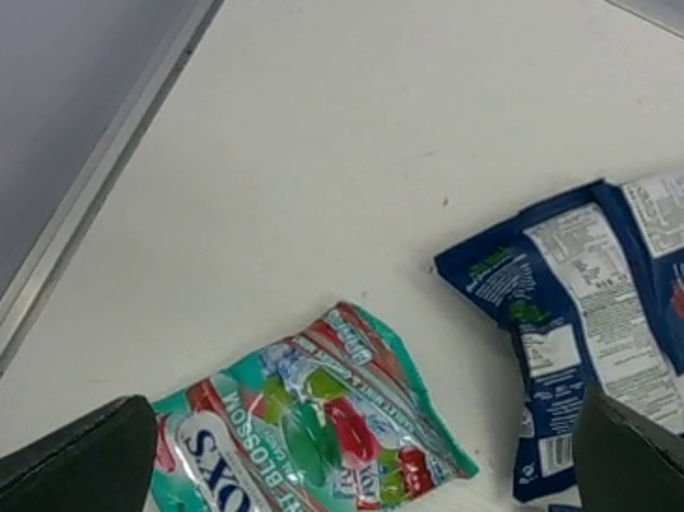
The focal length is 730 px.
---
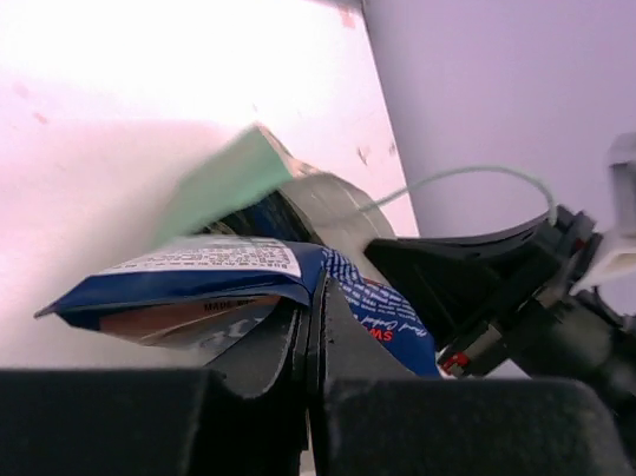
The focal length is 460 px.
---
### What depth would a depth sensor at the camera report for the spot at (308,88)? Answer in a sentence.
The spot at (308,88) is at a depth of 66.3 cm.

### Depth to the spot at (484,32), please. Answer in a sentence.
From the lens, the spot at (484,32) is about 72.1 cm away.

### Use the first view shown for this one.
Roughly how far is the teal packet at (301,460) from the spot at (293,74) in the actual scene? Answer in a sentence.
The distance separating the teal packet at (301,460) and the spot at (293,74) is roughly 27.2 cm.

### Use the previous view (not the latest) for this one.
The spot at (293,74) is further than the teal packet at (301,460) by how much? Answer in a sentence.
The additional distance from the camera to the spot at (293,74), beyond the teal packet at (301,460), is 11.5 cm.

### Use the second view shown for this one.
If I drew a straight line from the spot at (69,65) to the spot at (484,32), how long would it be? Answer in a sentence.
Measured point to point, the spot at (69,65) and the spot at (484,32) are 60.0 cm apart.

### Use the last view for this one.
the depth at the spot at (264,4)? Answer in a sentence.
By my estimate, the spot at (264,4) is 64.0 cm from the camera.

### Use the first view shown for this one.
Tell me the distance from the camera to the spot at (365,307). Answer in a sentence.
From where the picture was taken, the spot at (365,307) is about 47.7 cm away.

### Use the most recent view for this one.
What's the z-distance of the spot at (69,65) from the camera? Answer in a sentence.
The distance from the camera to the spot at (69,65) is 44.6 cm.

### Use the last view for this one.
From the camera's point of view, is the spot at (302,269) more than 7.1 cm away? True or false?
true

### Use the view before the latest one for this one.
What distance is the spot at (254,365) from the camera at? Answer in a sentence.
The spot at (254,365) is at a depth of 43.5 cm.

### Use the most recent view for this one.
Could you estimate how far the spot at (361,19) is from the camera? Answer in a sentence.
The distance between the lens and the spot at (361,19) is 78.8 cm.

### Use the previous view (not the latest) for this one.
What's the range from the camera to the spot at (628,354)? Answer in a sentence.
The depth of the spot at (628,354) is 43.8 cm.

